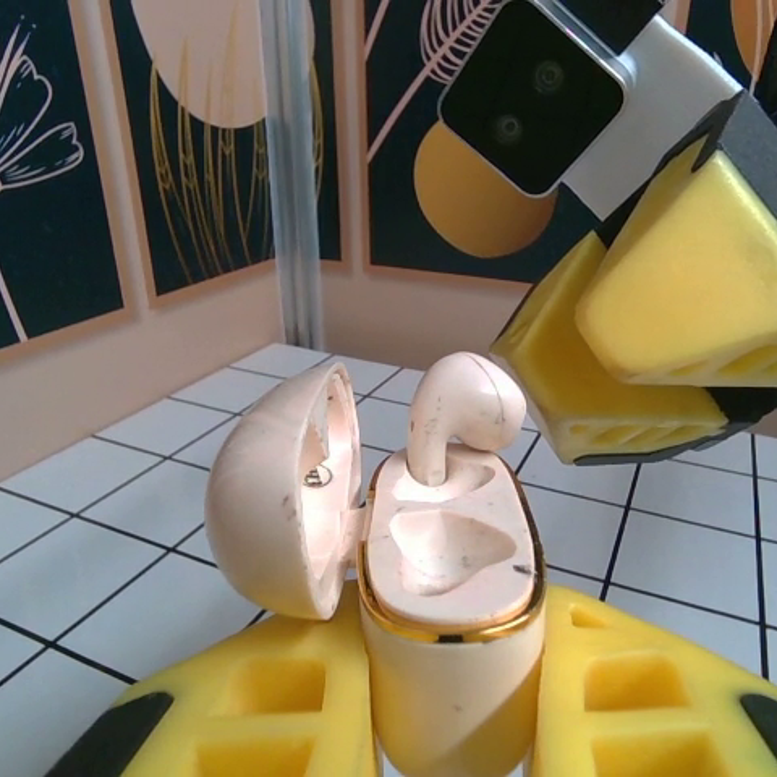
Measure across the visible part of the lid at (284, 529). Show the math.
Physical span ≈ 3.0 cm
Edges: (284, 382), (284, 614)
Apparent span = 614 - 382 = 232 px
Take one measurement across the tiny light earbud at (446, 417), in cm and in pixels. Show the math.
Physical span ≈ 1.9 cm
Edges: (408, 440), (512, 379)
Apparent span = √((512 - 408)² + (440 - 379)²) = 121 px
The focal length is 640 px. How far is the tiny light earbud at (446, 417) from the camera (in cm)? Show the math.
Depth = focal length · physical span / apparent span = 640 · 1.9 / 121 = 10.0 cm
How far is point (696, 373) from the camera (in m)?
0.110
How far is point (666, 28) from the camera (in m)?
0.169
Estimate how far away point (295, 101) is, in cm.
77.7
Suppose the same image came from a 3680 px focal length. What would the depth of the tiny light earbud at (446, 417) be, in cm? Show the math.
Depth = focal length · physical span / apparent span = 3680 · 1.9 / 121 = 57.8 cm
